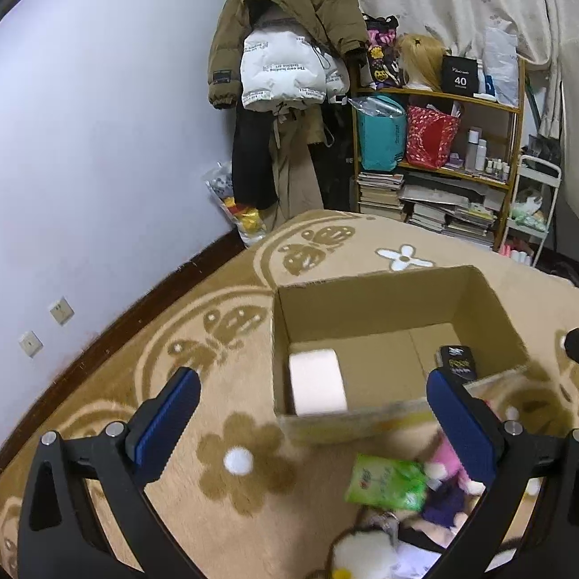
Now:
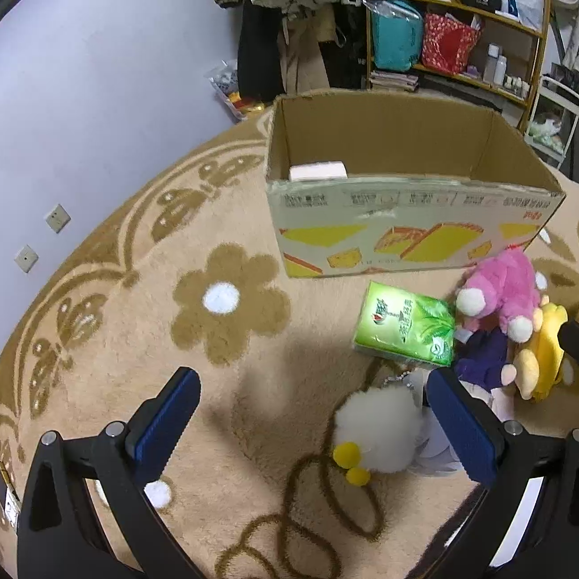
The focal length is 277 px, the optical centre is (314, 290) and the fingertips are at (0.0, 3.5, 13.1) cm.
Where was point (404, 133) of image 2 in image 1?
[389, 304]
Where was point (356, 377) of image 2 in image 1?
[349, 518]
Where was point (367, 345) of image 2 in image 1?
[356, 501]
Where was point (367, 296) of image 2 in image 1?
[356, 466]
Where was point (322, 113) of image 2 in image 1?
[316, 300]
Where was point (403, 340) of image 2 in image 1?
[383, 497]
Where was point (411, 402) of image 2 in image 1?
[388, 542]
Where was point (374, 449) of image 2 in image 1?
[360, 571]
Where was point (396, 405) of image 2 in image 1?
[377, 546]
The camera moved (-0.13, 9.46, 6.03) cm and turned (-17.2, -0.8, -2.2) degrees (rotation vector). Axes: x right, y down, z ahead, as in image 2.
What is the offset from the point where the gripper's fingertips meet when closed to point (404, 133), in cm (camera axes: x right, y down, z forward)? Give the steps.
Same point in image 1: (389, 304)
Lens distortion: too large to triangulate
Depth: about 25.5 cm
Right of the camera: about 9.9 cm
Down from the camera: about -17.2 cm
From the fingertips = (right, down, depth) - fingertips = (9.9, -17.2, 25.5) - (0.0, 3.5, 13.1) = (9.9, -20.7, 12.4) cm
Between the fingers? no
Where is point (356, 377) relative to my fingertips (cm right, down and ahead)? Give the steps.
Same point in image 1: (349, 518)
Lens distortion: too large to triangulate
Depth: about 20.2 cm
Right of the camera: about 3.2 cm
Down from the camera: about 6.6 cm
From the fingertips = (right, down, depth) - fingertips = (3.2, 6.6, 20.2) - (0.0, 3.5, 13.1) = (3.2, 3.1, 7.1) cm
Between the fingers? no
